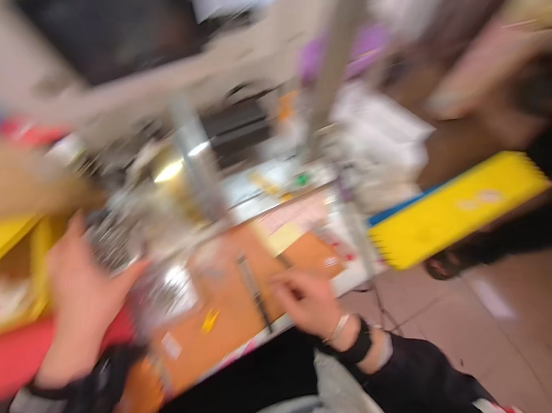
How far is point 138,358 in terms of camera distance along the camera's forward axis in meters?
0.349

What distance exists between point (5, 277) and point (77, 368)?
0.719 ft

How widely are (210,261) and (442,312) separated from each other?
110.1cm

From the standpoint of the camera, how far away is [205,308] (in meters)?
0.375

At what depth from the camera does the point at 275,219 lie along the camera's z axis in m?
0.433

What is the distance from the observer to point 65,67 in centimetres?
21.9

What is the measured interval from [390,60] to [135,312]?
735mm

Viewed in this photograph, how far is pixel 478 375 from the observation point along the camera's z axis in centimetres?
92.7

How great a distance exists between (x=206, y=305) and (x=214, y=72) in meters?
0.342

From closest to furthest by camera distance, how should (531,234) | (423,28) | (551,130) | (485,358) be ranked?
(423,28)
(485,358)
(551,130)
(531,234)

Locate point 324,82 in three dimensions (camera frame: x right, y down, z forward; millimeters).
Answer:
(59, -151, 288)

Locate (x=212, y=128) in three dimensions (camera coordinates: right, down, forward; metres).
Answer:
(-0.091, -0.112, 0.340)

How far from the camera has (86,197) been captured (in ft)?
1.384

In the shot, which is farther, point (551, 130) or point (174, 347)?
point (551, 130)

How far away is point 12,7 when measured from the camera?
0.569 feet

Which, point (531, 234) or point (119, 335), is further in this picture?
point (531, 234)

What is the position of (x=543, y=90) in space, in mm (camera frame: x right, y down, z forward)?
(1185, -515, 1051)

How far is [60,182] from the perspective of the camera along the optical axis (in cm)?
36.2

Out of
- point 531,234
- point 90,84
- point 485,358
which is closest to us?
point 90,84

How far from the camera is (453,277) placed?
1054 mm

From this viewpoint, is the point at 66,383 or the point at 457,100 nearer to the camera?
the point at 66,383

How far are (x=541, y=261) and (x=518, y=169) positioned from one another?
3.881ft

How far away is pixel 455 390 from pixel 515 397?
1.053m
